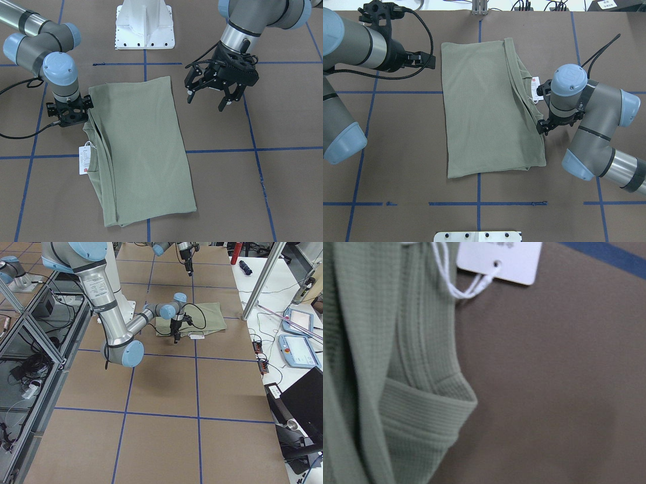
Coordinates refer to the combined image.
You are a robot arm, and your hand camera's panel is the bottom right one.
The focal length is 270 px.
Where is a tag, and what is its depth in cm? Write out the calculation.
Location: (501, 255)
Endpoints: (459, 244), (539, 261)
Span in the image = sqrt((539 - 459)**2 + (261 - 244)**2) = 82 px
Physical span ~ 4.1 cm
Distance from the camera = focal length * physical span / span in the image = 270 * 4.1 / 82 = 13.5 cm
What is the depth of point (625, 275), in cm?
14.8
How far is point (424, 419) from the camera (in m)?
0.130
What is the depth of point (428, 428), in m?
0.131
